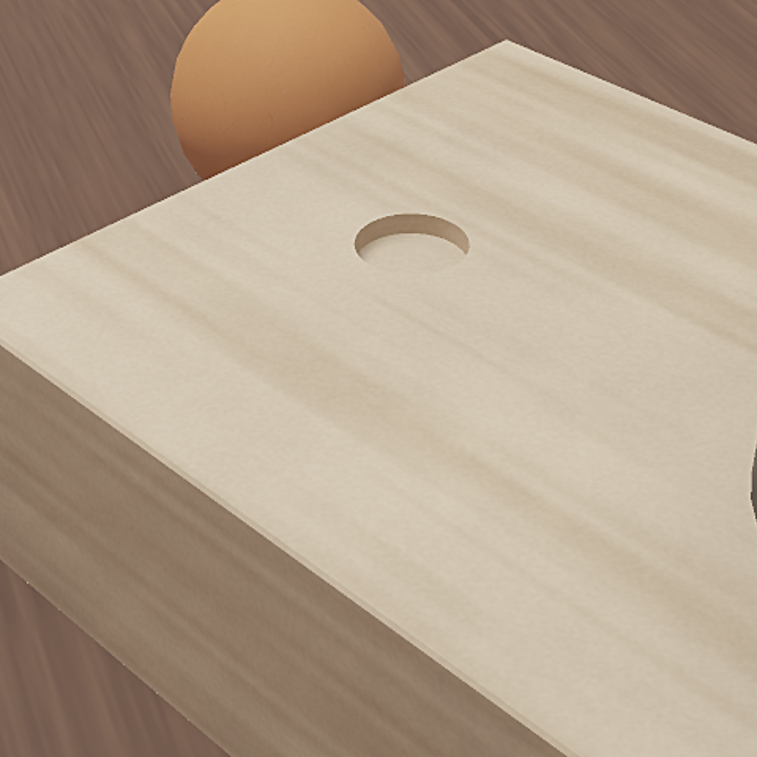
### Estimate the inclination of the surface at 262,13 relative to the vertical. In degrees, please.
Approx. 68°.

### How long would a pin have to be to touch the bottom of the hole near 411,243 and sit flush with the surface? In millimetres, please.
Approx. 3 millimetres.

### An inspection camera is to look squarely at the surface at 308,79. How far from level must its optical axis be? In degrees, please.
Approx. 38°.

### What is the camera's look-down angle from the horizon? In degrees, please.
Approx. 37°.

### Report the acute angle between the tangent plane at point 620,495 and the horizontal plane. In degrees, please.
Approx. 0°.

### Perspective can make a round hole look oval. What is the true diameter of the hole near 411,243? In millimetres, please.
Approx. 16 millimetres.

